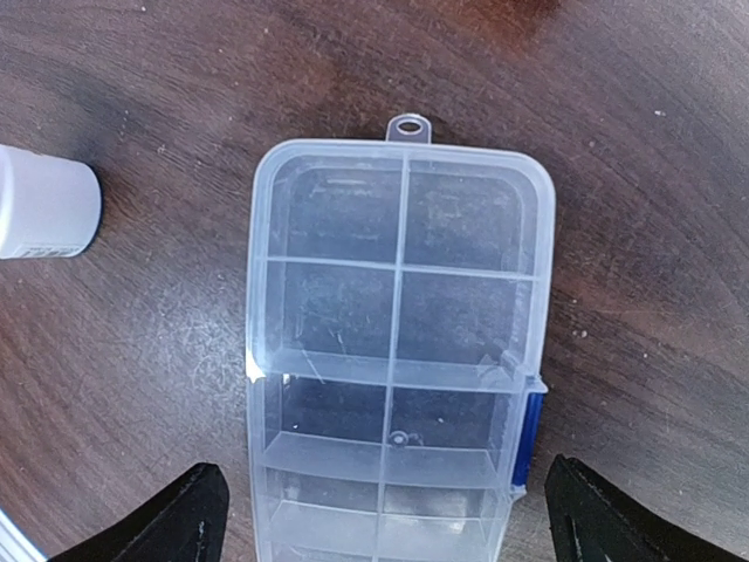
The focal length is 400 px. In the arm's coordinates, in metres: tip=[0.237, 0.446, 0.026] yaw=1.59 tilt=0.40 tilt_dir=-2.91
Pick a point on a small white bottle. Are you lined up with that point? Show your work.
Small white bottle: pixel (50, 196)
Going straight down, the gripper lands at: (390, 468)
Gap right in the picture ≈ -0.093 m
Gap up in the picture ≈ 0.081 m
Picture right, in the arm's axes = (cos(yaw), sin(yaw)) = (cos(1.59), sin(1.59)) = (-0.019, 1.000)
Picture up, in the arm's axes = (-sin(yaw), cos(yaw)) = (-1.000, -0.019)
Move = gap right · picture right + gap up · picture up = -0.093 · (-0.019, 1.000) + 0.081 · (-1.000, -0.019) = (-0.079, -0.095) m
Goal = tip + move = (0.237, 0.446) + (-0.079, -0.095) = (0.158, 0.351) m
Distance to move = √((-0.079)² + (-0.095)²) = 0.124 m
Lined up (within 0.02 m)? 0.124 ≥ 0.02, so no
